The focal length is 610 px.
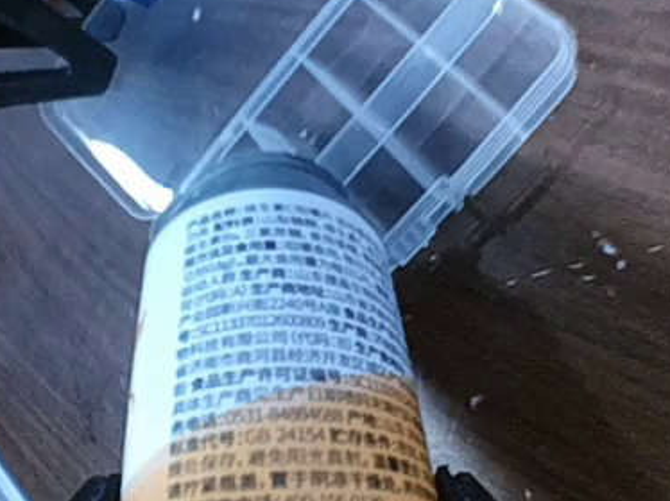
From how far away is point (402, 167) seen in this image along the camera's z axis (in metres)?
0.166

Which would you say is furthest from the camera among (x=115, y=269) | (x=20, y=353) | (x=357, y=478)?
(x=20, y=353)

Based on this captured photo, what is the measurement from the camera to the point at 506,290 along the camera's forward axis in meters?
0.149

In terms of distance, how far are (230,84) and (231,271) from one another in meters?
0.119

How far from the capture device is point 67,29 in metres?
0.166

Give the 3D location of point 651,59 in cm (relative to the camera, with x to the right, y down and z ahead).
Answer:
(8.0, -4.5, 13.3)

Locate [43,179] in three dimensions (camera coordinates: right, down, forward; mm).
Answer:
(-132, -31, 254)

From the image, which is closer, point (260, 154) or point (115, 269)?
point (260, 154)

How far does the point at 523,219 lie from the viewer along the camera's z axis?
0.148m

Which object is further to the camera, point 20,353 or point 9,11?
point 20,353

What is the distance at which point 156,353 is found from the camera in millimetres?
96

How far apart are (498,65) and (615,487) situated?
11.1 cm

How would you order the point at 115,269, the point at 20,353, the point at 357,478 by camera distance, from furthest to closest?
the point at 20,353
the point at 115,269
the point at 357,478

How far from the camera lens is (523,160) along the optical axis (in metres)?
0.149

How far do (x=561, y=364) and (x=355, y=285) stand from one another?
2.62 inches

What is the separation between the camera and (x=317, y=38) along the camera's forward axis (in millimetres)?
184

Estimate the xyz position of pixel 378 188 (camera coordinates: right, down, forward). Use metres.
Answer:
(0.012, -0.017, 0.169)

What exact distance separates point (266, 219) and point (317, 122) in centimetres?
8.1

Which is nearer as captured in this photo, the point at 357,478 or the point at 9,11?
the point at 357,478

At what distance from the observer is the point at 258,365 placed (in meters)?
0.087

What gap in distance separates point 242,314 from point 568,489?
0.316ft

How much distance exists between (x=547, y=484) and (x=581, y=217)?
2.58 inches

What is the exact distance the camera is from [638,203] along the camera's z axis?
13.3cm
